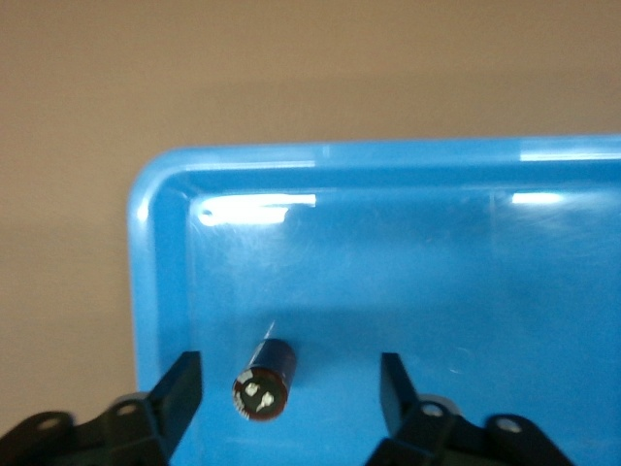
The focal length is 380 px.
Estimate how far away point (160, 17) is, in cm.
23.1
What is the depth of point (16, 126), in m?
0.241
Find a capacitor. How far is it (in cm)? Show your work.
Pixel: (262, 385)
Edges: (241, 373), (291, 386)
Apparent size = sqrt((291 - 241)**2 + (386 - 373)**2) = 52 px
Physical size ~ 2.6 cm
Distance = focal length * physical size / apparent size = 380 * 2.6 / 52 = 19.0 cm
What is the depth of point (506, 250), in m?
0.227
